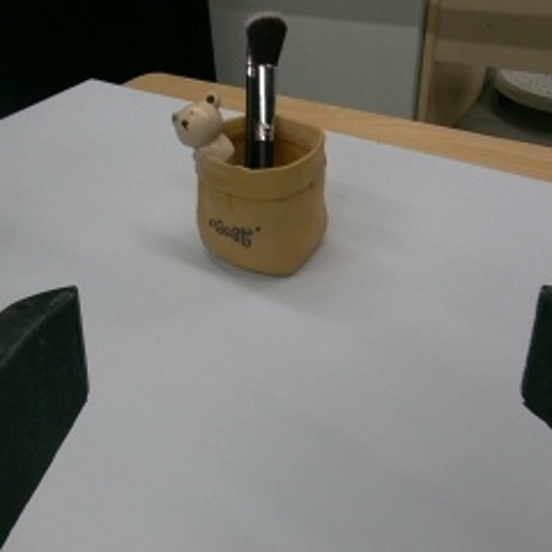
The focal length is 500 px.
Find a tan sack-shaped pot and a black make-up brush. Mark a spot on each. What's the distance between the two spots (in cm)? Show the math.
Tan sack-shaped pot: at (261, 212), depth ≈ 28.3 cm
Black make-up brush: at (265, 26), depth ≈ 29.8 cm
Difference across the image ≈ 11.3 cm
Depth difference = 29.8 − 28.3 = 1.5 cm
Distance = √(difference across the image² + depth difference²) = √(11.3² + 1.5²) = 11.4 cm
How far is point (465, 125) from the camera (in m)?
1.729
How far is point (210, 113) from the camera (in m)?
0.273
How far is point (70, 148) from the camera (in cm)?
48.8
